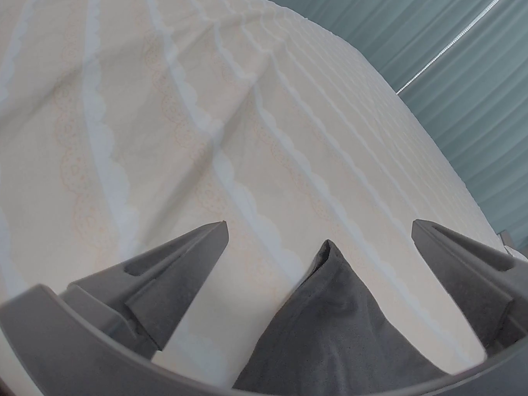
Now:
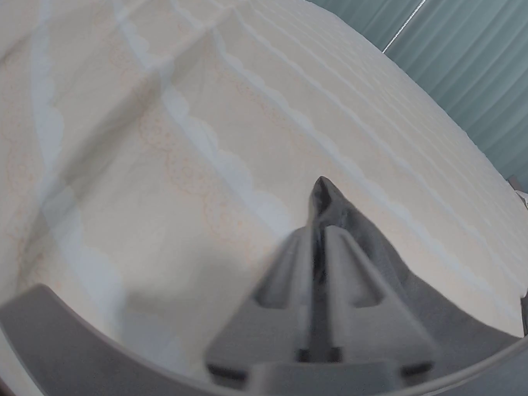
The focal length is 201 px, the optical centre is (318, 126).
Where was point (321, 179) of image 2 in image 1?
[327, 242]
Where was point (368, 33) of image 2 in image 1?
[386, 72]
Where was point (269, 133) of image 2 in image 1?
[295, 198]
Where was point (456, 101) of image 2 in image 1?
[461, 151]
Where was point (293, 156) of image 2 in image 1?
[310, 219]
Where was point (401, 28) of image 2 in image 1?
[419, 72]
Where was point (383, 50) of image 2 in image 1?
[397, 92]
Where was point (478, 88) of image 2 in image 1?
[484, 141]
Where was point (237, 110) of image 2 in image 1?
[271, 174]
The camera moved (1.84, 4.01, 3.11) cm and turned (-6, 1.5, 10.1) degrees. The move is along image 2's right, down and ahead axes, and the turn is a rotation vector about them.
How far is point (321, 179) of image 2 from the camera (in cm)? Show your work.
Same point in image 1: (327, 242)
Lens distortion: too large to triangulate
Estimated depth ≈ 12.3 cm
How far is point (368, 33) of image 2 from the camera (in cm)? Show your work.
Same point in image 1: (386, 72)
Lens distortion: too large to triangulate
Estimated depth ≈ 127.0 cm
